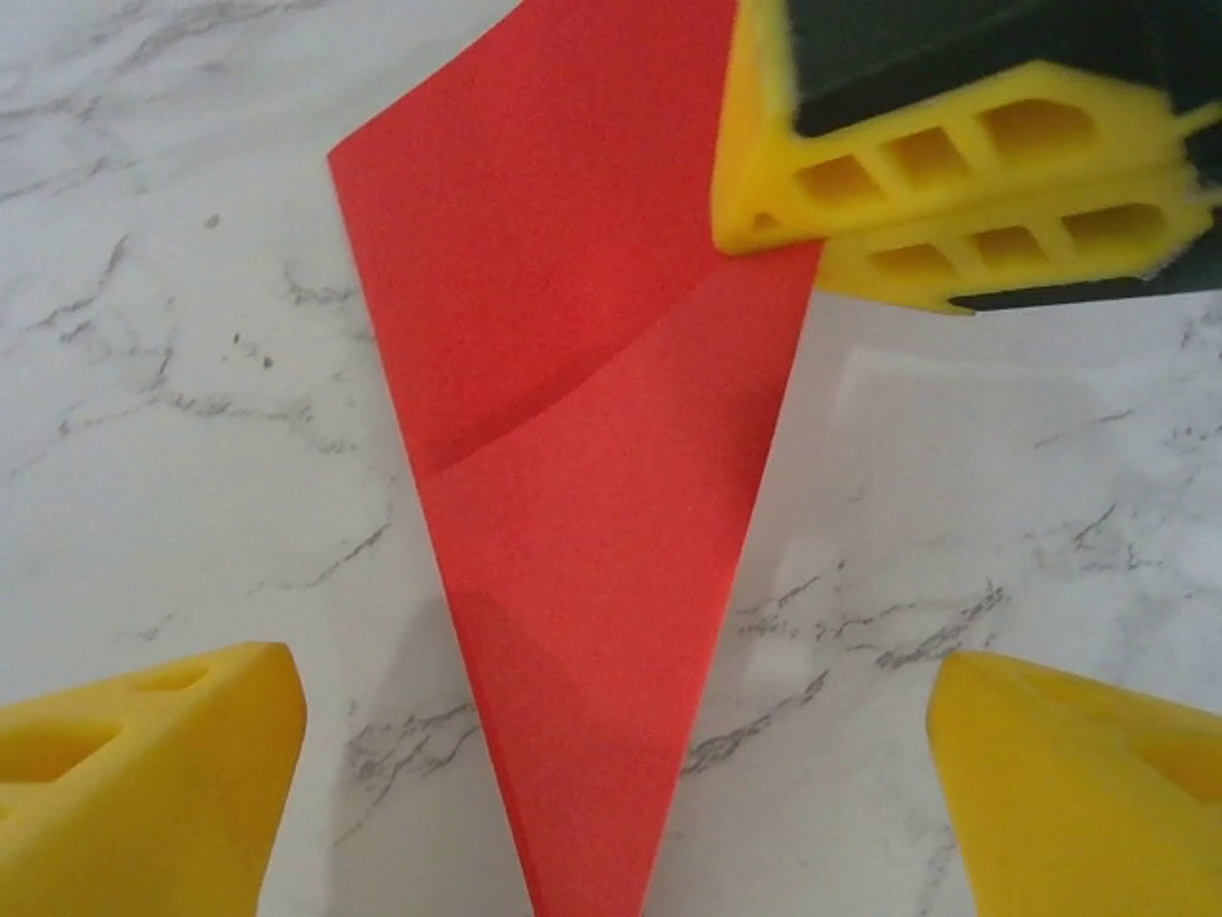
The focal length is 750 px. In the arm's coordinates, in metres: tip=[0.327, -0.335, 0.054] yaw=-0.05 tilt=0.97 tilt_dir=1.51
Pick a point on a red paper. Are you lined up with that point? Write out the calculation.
Red paper: at (548, 367)
Going straight down, the gripper lands at: (613, 714)
Offset right in the image ≈ -0.013 m
Offset up in the image ≈ 0.066 m
Image right, in the arm's axes = (cos(yaw), sin(yaw)) = (cos(-0.05), sin(-0.05)) = (0.999, -0.050)
Image up, in the arm's axes = (-sin(yaw), cos(yaw)) = (0.050, 0.999)
Move = offset right × image right + offset up × image up = -0.013 × (0.999, -0.050) + 0.066 × (0.050, 0.999) = (-0.010, 0.067) m
Goal = tip + move = (0.327, -0.335) + (-0.010, 0.067) = (0.317, -0.268) m
Distance to move = √((-0.010)² + 0.067²) = 0.068 m
Lined up (within 0.02 m)? 0.068 ≥ 0.02, so no
